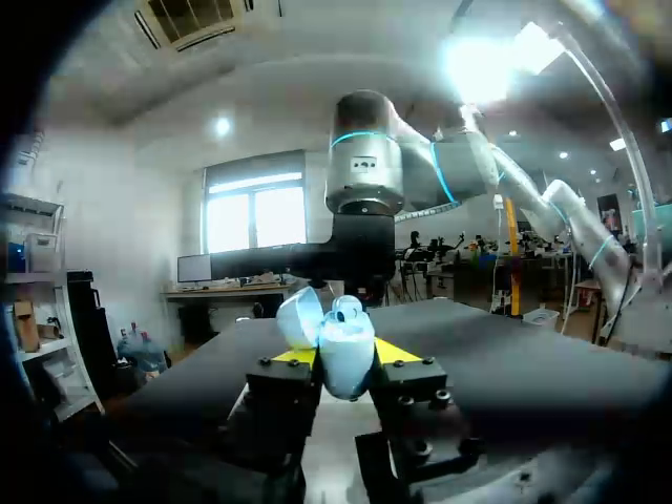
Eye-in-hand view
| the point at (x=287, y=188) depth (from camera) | 113.9 inches |
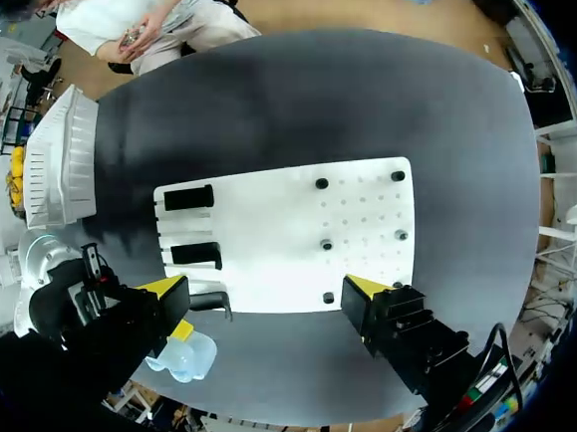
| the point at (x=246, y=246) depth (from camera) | 8.6 inches |
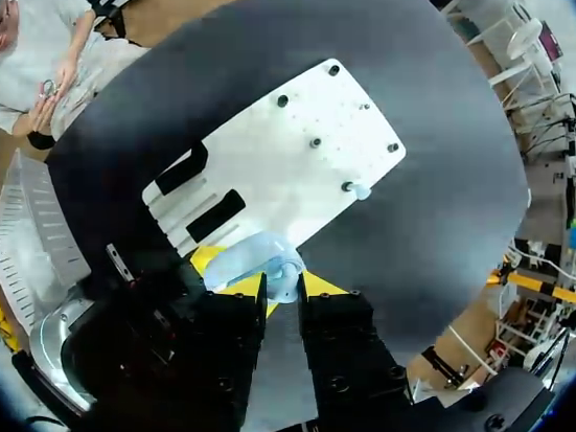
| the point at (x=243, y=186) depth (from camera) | 9.2 inches |
